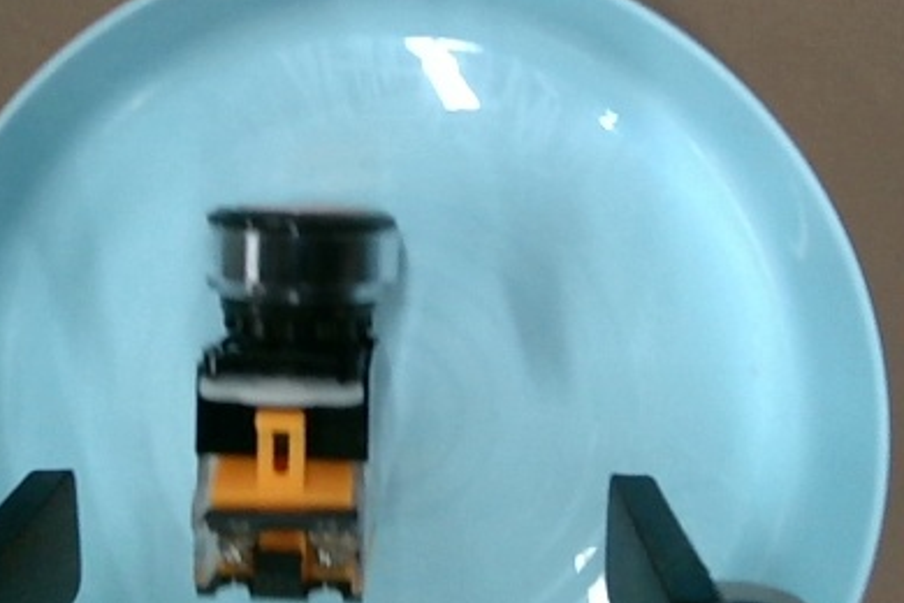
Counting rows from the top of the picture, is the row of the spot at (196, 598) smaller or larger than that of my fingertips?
Larger
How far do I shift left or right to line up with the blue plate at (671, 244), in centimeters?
Right 6.4 cm
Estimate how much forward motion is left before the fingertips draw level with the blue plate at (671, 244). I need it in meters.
0.017 m
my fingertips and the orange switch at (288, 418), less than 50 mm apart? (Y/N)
Y
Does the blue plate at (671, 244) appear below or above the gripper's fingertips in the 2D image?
Above
